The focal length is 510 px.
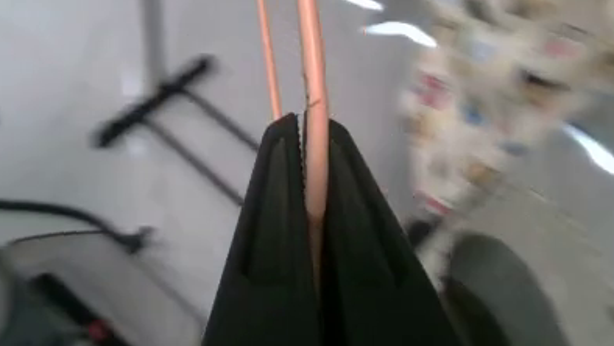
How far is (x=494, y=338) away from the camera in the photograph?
1.035 metres

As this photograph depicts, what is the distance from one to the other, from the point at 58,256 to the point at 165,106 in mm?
547

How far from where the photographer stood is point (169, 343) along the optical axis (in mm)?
830

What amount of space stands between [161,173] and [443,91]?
30.19 inches

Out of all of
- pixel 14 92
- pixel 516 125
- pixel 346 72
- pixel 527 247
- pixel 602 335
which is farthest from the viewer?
pixel 346 72

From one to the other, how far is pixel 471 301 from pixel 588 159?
783 millimetres

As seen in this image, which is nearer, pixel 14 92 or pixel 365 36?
pixel 14 92

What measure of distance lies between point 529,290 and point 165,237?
2.471 feet

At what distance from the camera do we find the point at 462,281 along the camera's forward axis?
1077mm

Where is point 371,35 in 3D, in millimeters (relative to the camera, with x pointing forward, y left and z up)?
(1609, -206, 445)

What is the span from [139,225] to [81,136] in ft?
0.947

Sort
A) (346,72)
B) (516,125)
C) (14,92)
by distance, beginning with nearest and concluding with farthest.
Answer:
(516,125) < (14,92) < (346,72)

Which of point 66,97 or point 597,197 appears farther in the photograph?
point 597,197

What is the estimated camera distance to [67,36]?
1.350 metres

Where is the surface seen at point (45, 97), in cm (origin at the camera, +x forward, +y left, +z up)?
(124.2, 68.1, 19.7)

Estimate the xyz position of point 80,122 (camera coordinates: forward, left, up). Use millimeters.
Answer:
(1231, 580, 130)

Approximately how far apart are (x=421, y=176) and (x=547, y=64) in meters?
0.256

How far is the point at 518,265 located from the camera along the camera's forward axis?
100.1cm

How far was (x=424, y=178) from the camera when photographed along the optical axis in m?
0.687

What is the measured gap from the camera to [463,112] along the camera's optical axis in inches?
25.67

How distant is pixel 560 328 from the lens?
0.910 m

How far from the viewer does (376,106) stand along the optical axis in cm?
147.6

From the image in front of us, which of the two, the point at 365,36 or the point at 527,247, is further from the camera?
the point at 365,36
